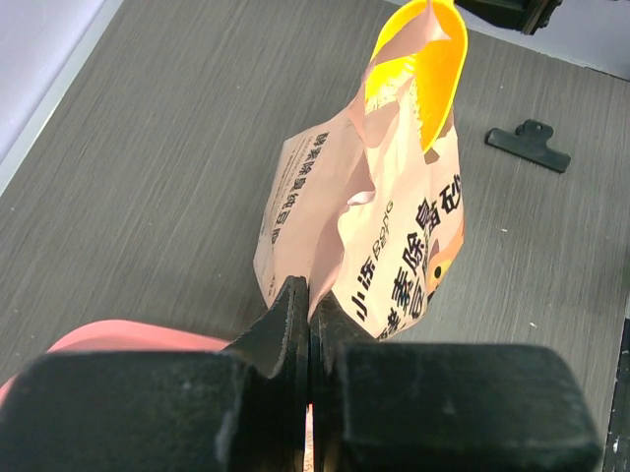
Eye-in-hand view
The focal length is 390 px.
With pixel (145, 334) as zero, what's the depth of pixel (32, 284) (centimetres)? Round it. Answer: 10
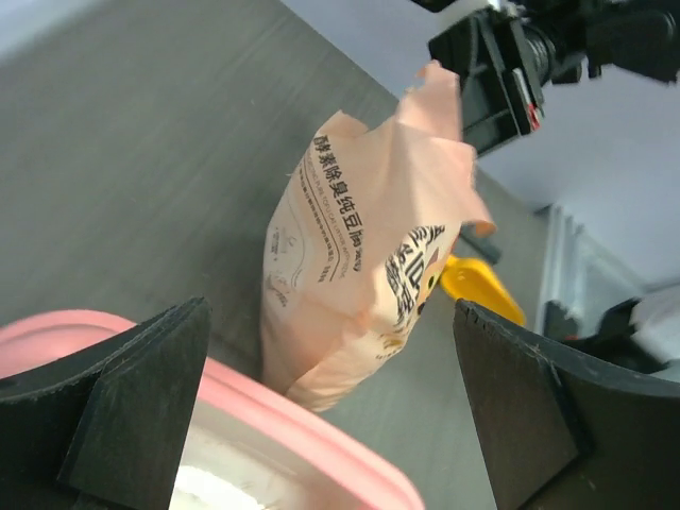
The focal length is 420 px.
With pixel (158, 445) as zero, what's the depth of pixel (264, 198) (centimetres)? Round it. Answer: 36
